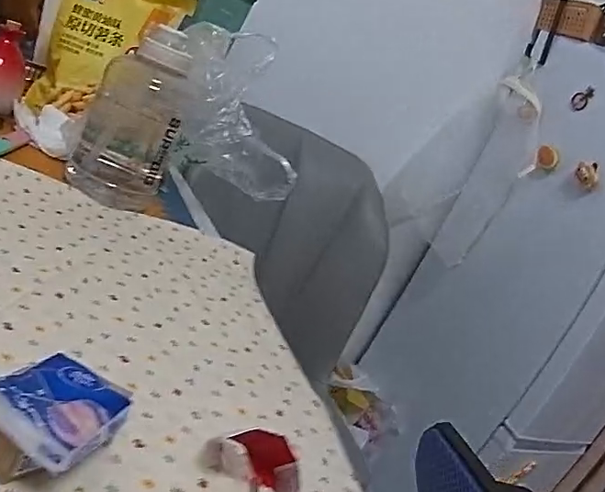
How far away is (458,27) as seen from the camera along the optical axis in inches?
49.79

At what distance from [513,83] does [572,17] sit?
0.250m

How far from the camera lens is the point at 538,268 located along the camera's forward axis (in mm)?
1177

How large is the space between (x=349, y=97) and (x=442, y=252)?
432 millimetres

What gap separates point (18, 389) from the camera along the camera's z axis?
0.241m

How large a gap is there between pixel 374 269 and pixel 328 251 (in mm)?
105

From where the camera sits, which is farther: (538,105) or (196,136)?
(538,105)

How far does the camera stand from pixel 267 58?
2.473 feet

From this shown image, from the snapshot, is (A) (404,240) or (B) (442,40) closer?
(B) (442,40)

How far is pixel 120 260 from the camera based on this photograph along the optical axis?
538 millimetres

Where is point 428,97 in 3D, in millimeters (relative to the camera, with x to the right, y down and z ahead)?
(313, -355, 1315)

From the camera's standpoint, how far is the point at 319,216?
1192 mm

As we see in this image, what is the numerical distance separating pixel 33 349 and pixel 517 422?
1053mm

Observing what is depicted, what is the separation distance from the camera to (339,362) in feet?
4.865

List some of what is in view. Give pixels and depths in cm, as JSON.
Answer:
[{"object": "red wrapper", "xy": [258, 461], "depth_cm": 33.1}, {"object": "blue packet", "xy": [56, 419], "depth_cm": 23.2}]

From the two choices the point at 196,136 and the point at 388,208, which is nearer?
the point at 196,136

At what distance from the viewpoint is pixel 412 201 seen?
138.7 cm

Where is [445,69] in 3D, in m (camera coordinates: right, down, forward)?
(0.359, -0.424, 1.299)
